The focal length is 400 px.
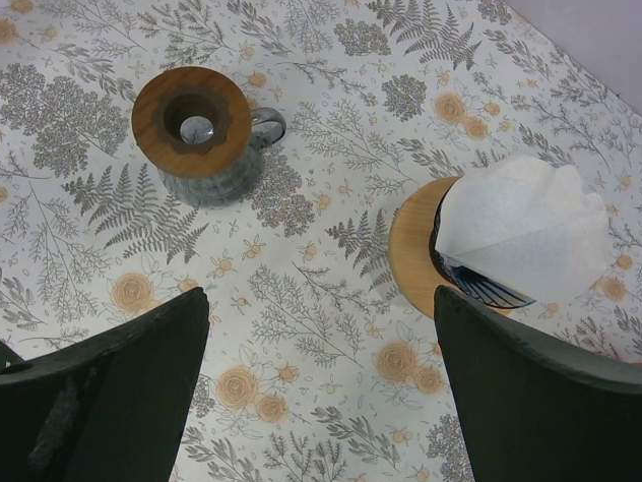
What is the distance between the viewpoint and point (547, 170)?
248 millimetres

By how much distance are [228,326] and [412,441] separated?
0.233 m

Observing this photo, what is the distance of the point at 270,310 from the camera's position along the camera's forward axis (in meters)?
0.427

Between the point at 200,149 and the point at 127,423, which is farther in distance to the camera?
the point at 200,149

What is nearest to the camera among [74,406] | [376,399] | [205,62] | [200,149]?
[74,406]

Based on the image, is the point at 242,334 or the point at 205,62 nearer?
the point at 242,334

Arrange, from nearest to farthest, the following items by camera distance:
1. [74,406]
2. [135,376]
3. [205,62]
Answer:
[74,406] < [135,376] < [205,62]

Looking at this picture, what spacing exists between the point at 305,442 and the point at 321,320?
0.413 feet

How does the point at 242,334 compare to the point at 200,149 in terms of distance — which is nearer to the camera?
the point at 200,149

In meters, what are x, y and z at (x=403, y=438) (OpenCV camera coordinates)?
(0.089, 0.212, 0.420)

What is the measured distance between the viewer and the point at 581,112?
0.520 m

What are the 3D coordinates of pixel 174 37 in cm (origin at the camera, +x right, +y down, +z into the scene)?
(-17.3, -23.9, 46.8)

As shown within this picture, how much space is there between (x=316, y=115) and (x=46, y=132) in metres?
0.297

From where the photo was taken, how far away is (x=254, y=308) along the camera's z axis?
425mm

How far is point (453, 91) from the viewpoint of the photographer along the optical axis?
0.502m

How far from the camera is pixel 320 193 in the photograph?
456 mm

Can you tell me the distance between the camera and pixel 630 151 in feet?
1.702

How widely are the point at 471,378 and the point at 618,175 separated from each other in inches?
21.30

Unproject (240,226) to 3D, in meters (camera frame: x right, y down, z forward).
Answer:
(-0.089, -0.016, 0.438)

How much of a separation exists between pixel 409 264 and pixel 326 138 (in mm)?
224

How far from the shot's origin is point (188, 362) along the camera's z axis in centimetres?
12.6

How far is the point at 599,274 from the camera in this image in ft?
0.792

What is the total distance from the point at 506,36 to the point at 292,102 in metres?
0.306
